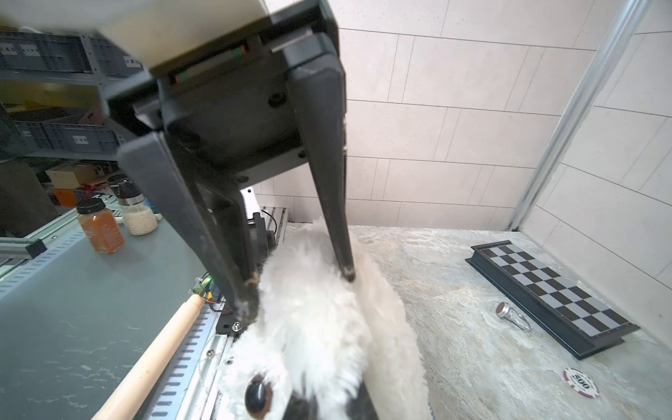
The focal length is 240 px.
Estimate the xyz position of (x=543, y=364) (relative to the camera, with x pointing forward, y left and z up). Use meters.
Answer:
(0.382, -0.358, -0.209)

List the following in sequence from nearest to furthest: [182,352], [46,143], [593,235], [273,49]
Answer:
[273,49] → [182,352] → [593,235] → [46,143]

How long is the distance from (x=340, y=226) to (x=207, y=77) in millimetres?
71

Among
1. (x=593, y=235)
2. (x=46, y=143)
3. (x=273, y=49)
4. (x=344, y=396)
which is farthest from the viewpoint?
(x=46, y=143)

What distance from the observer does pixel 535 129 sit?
0.631 m

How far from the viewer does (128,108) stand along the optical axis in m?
0.095

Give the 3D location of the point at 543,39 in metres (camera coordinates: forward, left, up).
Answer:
(0.539, -0.502, 0.400)

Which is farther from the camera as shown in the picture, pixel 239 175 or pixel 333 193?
pixel 239 175

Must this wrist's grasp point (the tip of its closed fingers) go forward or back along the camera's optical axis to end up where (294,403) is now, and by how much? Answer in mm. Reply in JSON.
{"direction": "back", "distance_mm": 28}

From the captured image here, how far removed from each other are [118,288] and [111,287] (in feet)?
0.048

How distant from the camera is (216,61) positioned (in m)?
0.086

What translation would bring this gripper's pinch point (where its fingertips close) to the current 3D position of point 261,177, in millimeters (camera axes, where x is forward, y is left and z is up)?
(52, 38, 79)

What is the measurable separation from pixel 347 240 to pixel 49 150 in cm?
253.7

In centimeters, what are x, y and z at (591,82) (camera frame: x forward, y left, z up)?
(56.0, -63.4, 32.2)

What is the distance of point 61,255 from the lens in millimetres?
506

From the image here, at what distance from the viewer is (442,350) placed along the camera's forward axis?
1.279ft

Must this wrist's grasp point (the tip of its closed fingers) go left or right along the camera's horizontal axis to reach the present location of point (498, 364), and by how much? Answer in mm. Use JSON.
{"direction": "right", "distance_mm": 283}

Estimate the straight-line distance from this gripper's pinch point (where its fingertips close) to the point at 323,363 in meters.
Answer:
0.030

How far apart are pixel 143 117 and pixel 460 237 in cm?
73.5

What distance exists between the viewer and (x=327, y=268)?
0.318 feet

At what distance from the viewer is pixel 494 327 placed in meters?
0.432

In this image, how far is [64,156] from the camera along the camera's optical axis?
5.499ft

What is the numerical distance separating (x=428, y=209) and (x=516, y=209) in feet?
0.898

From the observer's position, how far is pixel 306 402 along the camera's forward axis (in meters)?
0.064

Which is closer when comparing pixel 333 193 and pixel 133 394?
pixel 333 193

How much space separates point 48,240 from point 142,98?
28.60 inches

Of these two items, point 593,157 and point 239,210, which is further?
point 593,157
